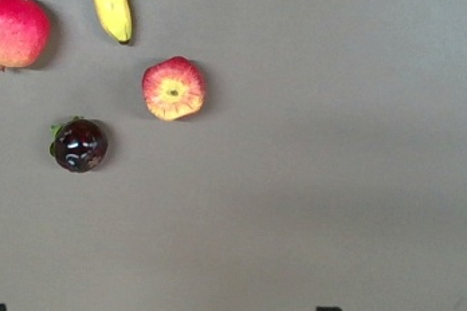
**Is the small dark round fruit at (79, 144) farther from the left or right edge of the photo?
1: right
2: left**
1

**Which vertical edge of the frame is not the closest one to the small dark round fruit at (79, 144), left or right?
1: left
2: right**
2

